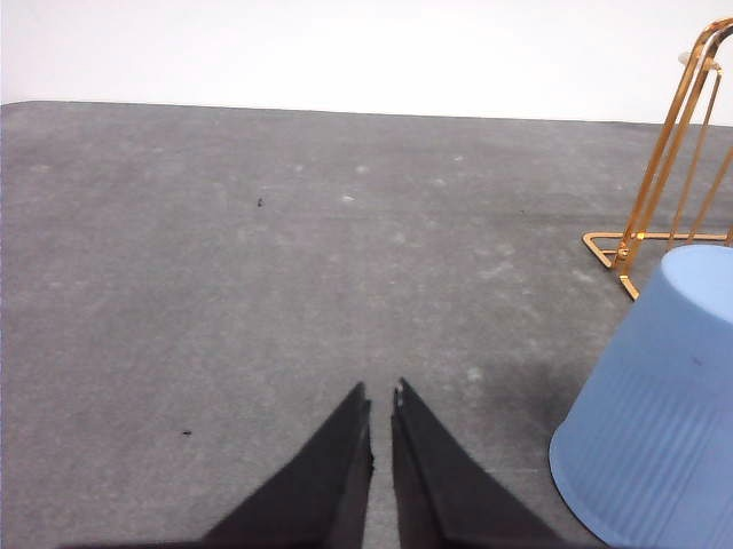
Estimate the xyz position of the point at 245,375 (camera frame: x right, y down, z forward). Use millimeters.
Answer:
(-73, 55, 280)

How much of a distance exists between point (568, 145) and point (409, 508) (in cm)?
62.3

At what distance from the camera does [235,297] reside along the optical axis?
0.339 metres

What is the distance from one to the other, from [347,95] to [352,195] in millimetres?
260

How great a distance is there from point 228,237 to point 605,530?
0.312m

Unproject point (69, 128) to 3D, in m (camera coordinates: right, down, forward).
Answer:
(-0.348, -0.162, 0.583)

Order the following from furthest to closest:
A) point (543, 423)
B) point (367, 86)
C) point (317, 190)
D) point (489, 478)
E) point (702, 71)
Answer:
point (367, 86) → point (317, 190) → point (702, 71) → point (543, 423) → point (489, 478)

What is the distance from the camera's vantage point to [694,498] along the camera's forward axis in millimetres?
187

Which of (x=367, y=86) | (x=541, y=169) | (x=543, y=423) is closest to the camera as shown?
(x=543, y=423)

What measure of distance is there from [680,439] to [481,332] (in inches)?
5.90

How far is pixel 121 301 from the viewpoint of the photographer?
1.075 feet

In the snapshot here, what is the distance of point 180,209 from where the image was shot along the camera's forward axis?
437 millimetres

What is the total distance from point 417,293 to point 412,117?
411 mm

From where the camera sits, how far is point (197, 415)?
25.6cm

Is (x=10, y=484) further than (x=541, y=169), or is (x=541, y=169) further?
(x=541, y=169)

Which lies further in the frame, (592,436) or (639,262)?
(639,262)

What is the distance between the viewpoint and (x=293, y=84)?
26.55 inches

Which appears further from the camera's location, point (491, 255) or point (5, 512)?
point (491, 255)

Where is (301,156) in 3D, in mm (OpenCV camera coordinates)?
(-85, -127, 559)

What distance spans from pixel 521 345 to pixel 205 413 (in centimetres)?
18.3

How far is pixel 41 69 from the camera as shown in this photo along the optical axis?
645 mm

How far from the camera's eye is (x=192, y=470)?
230 millimetres

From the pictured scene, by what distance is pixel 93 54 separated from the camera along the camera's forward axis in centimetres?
64.0
